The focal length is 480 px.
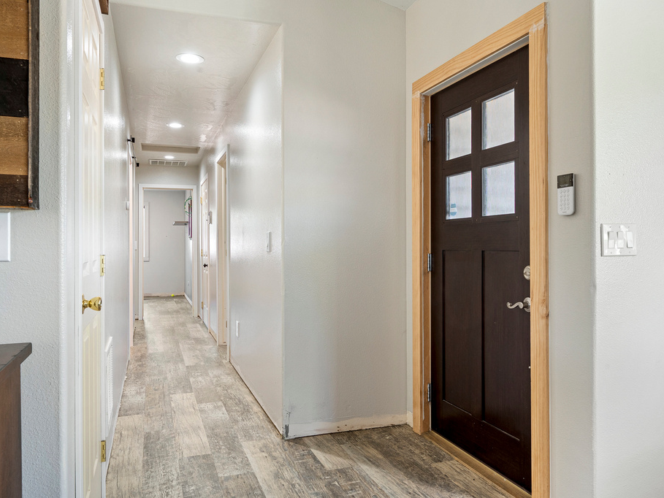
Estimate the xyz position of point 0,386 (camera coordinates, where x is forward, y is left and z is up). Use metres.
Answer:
(1.06, 0.73, -0.30)

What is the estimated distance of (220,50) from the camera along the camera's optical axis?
3.04m

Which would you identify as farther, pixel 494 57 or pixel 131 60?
pixel 131 60

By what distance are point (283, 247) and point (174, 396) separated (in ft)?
5.08

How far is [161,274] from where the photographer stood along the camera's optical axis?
10020mm

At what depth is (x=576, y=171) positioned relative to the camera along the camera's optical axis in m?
1.70

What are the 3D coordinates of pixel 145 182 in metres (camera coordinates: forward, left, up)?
(7.29, 2.83, 1.02)

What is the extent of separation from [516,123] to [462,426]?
1509 millimetres

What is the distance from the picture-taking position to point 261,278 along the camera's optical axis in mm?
3169

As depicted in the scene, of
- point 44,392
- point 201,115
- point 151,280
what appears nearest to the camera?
point 44,392

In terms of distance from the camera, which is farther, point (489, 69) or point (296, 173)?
point (296, 173)

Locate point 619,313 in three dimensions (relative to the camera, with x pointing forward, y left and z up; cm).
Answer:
(168, -100, -23)

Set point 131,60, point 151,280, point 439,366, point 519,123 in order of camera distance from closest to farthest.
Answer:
point 519,123, point 439,366, point 131,60, point 151,280

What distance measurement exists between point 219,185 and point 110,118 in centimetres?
263

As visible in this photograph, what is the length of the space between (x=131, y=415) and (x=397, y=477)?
1.79 meters

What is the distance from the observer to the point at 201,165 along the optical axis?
7126 millimetres

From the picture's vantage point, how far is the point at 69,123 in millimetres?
1272

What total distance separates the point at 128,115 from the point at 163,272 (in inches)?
240

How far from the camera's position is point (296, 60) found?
107 inches

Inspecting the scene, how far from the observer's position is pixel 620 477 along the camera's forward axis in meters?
1.69

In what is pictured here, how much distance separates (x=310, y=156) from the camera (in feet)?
9.03

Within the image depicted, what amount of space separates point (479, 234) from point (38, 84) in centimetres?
186
